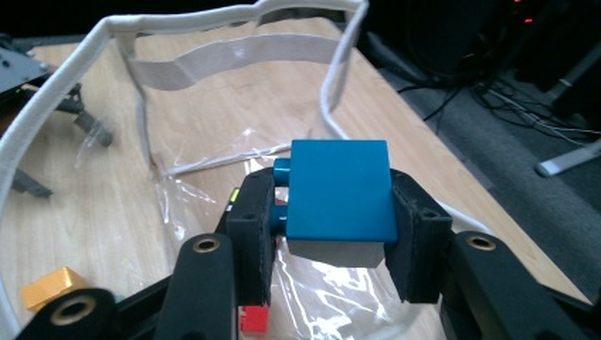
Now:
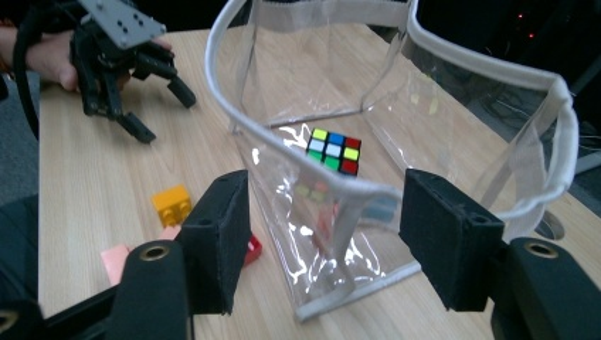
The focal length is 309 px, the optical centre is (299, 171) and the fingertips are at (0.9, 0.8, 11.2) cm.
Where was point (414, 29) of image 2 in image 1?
[320, 107]
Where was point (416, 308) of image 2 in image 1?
out of view
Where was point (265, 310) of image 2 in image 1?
out of view
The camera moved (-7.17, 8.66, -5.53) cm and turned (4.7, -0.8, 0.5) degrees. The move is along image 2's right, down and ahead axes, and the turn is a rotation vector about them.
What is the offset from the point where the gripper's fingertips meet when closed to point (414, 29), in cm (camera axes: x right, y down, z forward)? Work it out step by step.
Same point in image 1: (320, 107)
Lens distortion: small
With the camera's turn undone = (320, 107) rotated by (-4.7, 0.8, -0.5) degrees = (324, 133)
Parallax in y = 133 - 29 = 104 px
Pixels from centre = 133 - 171 = -38 px
Depth = (focal length × move down - pixels from centre × move ahead) / parallax = (309 × 8.66 - (-38) × (-5.53)) / 104 = (2675.94 - 210.14) / 104 = 2465.8 / 104 = 23.7 cm
Right of the camera = (x - centre x) × depth / focal length = (414 - 299) × 23.7 / 309 = 8.8 cm
Down from the camera = (y - centre y) × depth / focal length = (29 - 171) × 23.7 / 309 = -10.9 cm
Offset = (right, down, depth) - fingertips = (8.8, -10.9, 23.7) - (0.9, 0.8, 11.2) = (7.9, -11.7, 12.5) cm
Between the fingers? no
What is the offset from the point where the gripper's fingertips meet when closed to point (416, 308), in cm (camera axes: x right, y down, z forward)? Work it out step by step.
Same point in image 1: out of view, so can't triangulate
Depth by eye ≈ 28.6 cm
Right of the camera = (x - centre x) × depth / focal length = (416 - 299) × 28.6 / 309 = 10.8 cm
Down from the camera = (y - centre y) × depth / focal length = (308 - 171) × 28.6 / 309 = 12.7 cm
Offset = (right, down, depth) - fingertips = (10.8, 12.7, 28.6) - (0.9, 0.8, 11.2) = (9.9, 11.9, 17.4) cm
Between the fingers? no
